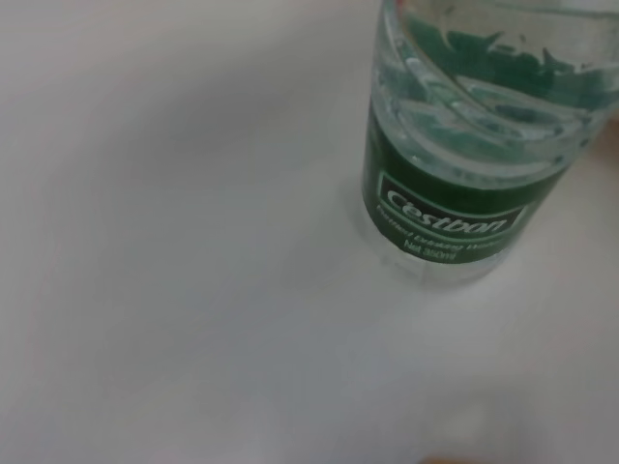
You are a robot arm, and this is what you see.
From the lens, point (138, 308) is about 21.9 cm away.
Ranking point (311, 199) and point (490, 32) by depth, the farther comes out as point (311, 199).
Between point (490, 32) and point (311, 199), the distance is 12.9 cm.
